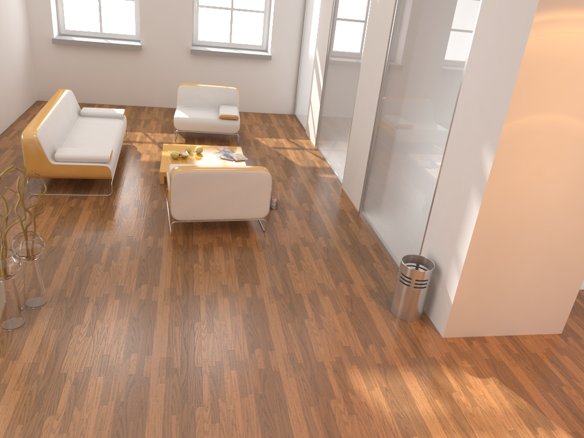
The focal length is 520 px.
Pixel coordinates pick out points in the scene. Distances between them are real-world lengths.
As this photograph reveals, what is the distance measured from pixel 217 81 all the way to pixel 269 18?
1.39 m

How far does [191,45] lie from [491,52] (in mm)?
6205

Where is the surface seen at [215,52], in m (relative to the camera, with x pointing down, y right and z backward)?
(-2.74, -1.26, -8.47)

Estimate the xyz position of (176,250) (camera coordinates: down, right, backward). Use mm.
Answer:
(277, -1019, -4547)

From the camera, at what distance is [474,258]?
3528mm

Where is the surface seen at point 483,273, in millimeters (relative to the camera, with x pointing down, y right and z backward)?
(377, 1335, -3599)

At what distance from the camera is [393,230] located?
188 inches

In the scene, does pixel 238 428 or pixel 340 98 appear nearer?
pixel 238 428

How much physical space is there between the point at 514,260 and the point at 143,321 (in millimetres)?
2628

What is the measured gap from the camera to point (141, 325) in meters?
3.58

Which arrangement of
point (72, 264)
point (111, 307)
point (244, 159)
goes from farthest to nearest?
1. point (244, 159)
2. point (72, 264)
3. point (111, 307)

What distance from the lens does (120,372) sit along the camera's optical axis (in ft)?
10.4

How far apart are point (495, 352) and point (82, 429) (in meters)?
2.76

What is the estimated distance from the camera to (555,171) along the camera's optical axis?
333cm

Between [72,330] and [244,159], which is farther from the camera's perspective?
[244,159]

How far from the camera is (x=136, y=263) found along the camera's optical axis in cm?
428

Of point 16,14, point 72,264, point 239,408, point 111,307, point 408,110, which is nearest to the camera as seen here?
point 239,408

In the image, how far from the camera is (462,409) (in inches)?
125

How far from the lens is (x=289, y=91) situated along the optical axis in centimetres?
906

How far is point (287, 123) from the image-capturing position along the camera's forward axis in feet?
28.6

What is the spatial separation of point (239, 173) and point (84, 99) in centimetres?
513

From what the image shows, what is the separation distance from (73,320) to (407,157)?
296 cm

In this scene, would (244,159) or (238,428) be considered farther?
(244,159)
